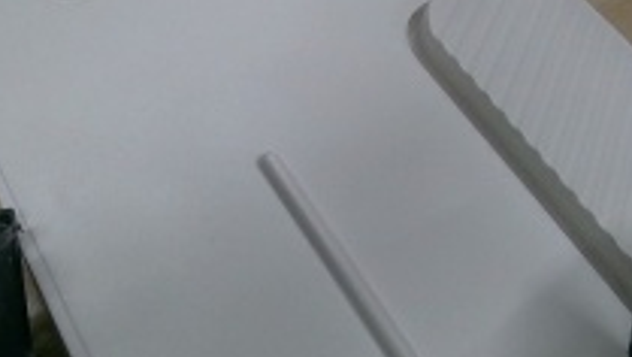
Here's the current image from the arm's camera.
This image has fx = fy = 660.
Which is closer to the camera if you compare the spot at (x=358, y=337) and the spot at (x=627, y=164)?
The spot at (x=358, y=337).
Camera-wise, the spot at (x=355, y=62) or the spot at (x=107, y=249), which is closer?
The spot at (x=107, y=249).
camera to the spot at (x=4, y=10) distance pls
~111 mm.
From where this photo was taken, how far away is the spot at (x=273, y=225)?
~93 mm.
